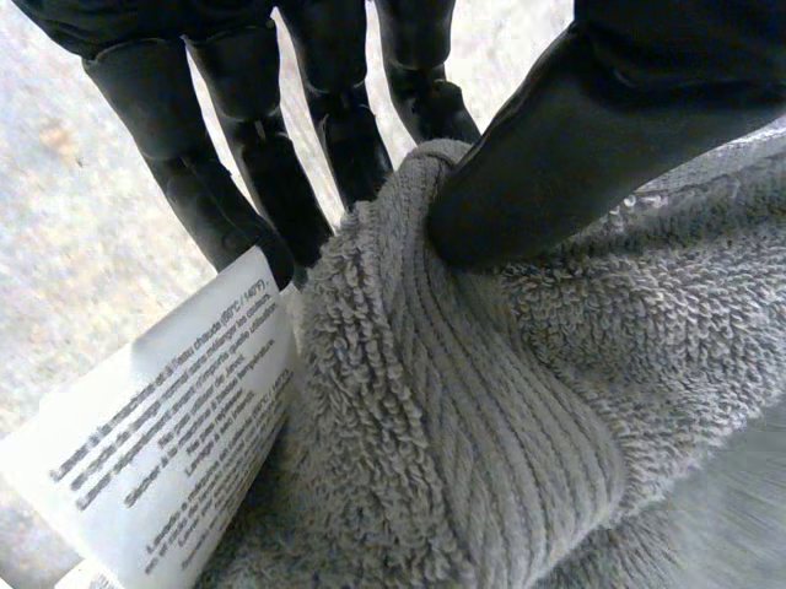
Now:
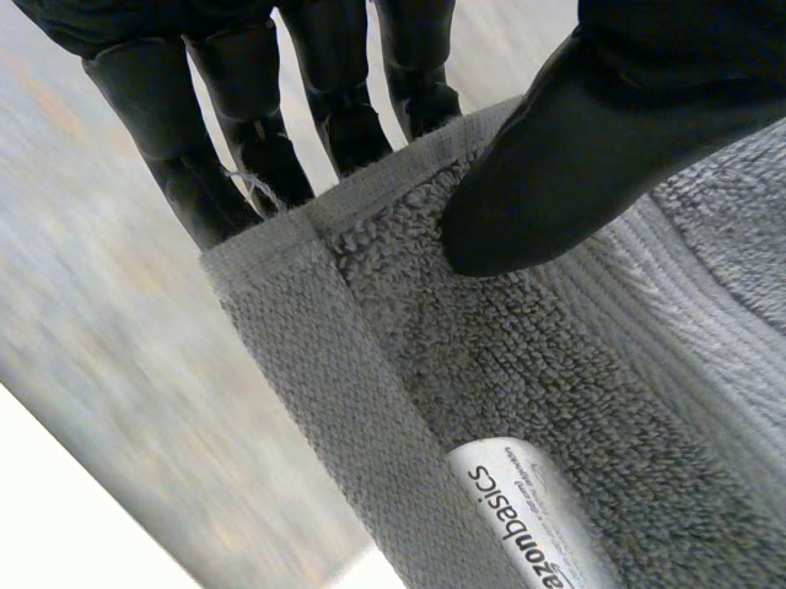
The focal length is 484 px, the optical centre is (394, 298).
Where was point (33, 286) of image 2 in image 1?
out of view
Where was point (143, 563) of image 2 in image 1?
out of view
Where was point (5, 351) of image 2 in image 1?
out of view
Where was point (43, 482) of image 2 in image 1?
out of view
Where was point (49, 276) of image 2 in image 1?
out of view
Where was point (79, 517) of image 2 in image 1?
out of view
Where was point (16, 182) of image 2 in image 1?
out of view
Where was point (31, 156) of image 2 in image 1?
out of view
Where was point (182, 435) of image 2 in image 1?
out of view
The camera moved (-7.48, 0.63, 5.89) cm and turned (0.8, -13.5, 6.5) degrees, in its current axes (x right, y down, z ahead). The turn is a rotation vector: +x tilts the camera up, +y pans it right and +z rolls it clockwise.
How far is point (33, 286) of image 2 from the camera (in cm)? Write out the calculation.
Same point in image 1: out of view, so can't triangulate
Depth ≈ 50.6 cm
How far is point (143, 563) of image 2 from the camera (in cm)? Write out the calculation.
Same point in image 1: out of view, so can't triangulate
Depth ≈ 53.2 cm
